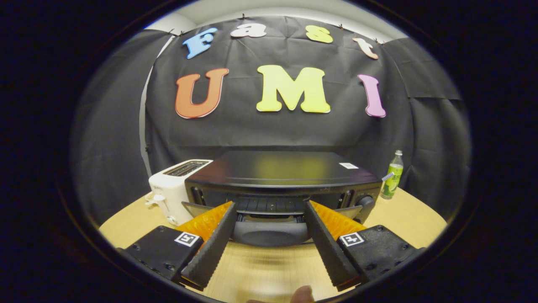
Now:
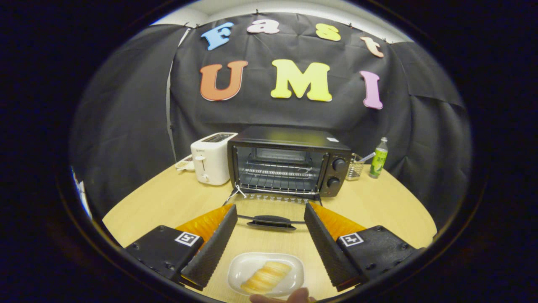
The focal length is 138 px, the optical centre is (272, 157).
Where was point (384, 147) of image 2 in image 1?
[399, 163]
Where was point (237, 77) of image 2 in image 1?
[216, 88]
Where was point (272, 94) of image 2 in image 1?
[258, 107]
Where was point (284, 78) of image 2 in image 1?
[272, 87]
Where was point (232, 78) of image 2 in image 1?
[211, 89]
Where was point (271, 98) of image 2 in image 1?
[257, 112]
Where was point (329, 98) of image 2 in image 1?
[327, 109]
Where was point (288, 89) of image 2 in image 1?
[278, 100]
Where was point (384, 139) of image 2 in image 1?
[398, 152]
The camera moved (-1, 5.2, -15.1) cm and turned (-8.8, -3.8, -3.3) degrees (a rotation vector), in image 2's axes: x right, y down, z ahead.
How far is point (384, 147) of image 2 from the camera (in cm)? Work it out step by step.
Match in image 1: (399, 163)
Lens distortion: too large to triangulate
Estimated depth ~ 45.0 cm
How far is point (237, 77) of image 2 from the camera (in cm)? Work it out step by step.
Match in image 1: (216, 88)
Lens distortion: too large to triangulate
Estimated depth ~ 65.1 cm
